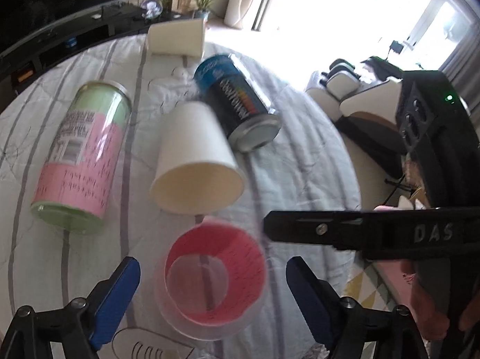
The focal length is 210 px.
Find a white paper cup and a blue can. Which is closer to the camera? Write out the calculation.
White paper cup: pixel (199, 177), depth ≈ 15.1 cm
Blue can: pixel (250, 121), depth ≈ 18.6 cm
Depths: 15.1 < 18.6
Closer to the camera: white paper cup
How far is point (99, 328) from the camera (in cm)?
6.3
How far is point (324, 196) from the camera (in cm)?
23.1
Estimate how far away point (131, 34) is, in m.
1.194
